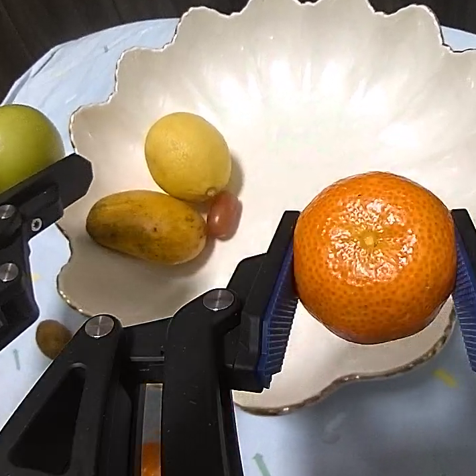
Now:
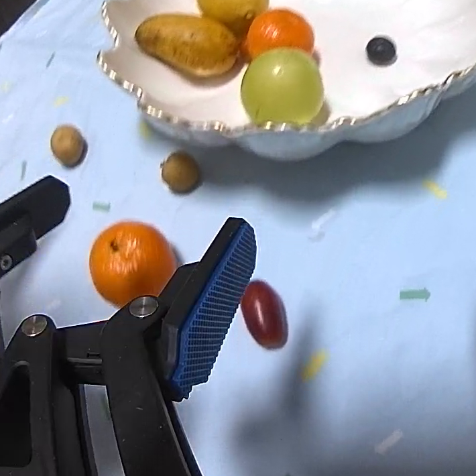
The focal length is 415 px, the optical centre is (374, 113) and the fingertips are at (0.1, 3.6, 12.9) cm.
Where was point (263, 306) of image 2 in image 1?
out of view
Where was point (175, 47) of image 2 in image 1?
[139, 243]
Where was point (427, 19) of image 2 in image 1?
[415, 155]
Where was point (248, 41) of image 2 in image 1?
[215, 218]
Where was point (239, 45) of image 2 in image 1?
[206, 224]
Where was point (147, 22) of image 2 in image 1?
[97, 209]
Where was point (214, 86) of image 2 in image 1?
[189, 272]
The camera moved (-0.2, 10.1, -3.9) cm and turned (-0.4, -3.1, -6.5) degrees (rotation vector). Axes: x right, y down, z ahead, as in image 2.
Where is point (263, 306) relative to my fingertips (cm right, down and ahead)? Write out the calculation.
Match in image 1: out of view, so can't triangulate
Estimated depth ≈ 16.7 cm
Right of the camera ≈ -5.0 cm
Down from the camera ≈ 8.7 cm
Offset = (right, down, depth) − fingertips = (-5.0, 8.7, 16.7) − (0.1, 3.6, 12.9) = (-5.1, 5.1, 3.8) cm
Would the fingertips close on that exact spot? no
